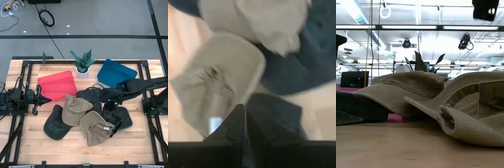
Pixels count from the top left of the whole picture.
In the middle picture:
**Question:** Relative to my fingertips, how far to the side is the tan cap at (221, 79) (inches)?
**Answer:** Left by 1.2 in.

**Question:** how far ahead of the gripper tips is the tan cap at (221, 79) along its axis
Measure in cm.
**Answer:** 19.9 cm.

